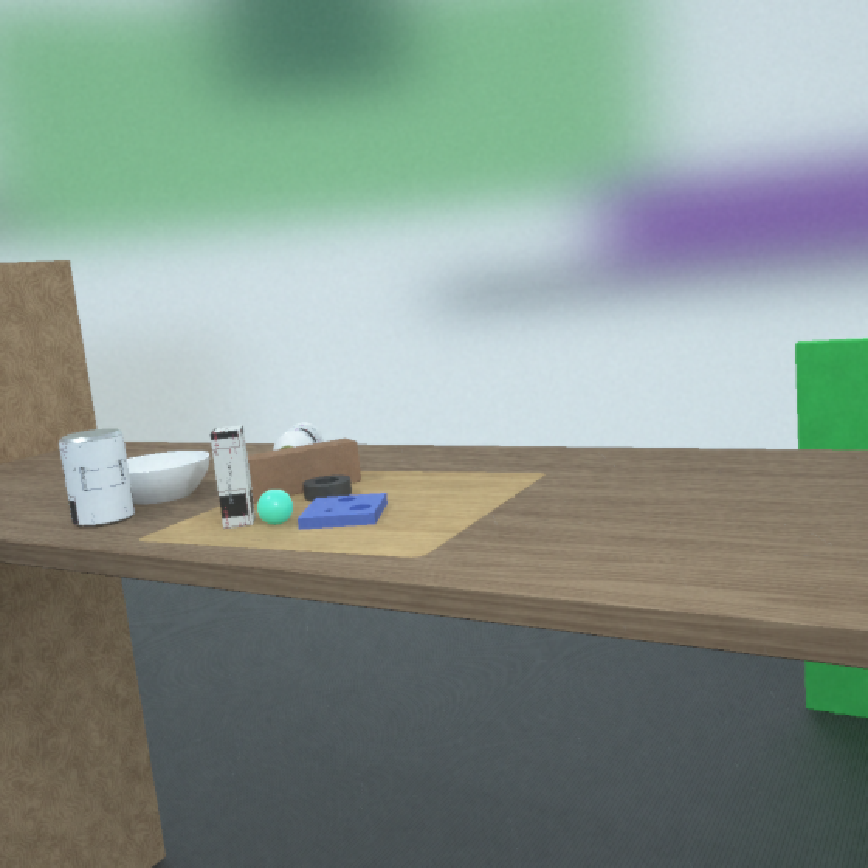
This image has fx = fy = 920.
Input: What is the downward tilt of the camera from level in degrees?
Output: 10
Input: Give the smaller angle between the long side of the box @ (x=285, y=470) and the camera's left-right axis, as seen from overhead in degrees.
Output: 28
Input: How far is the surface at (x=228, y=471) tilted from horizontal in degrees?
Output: 90
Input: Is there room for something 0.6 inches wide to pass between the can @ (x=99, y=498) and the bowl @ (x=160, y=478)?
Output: no
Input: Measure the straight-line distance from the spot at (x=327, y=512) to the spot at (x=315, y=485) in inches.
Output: 4.7
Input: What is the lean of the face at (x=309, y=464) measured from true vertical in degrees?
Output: 0
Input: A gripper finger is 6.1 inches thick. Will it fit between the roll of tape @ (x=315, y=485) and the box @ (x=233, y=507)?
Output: no
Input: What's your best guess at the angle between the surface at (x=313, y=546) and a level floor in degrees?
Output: 0
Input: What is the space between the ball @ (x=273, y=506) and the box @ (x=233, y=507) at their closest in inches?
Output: 0.4
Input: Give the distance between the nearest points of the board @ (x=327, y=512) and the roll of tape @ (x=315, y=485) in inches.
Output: 1.4
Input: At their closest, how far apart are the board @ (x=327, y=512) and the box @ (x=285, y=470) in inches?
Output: 3.7
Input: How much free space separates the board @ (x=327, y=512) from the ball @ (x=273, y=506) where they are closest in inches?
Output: 0.5
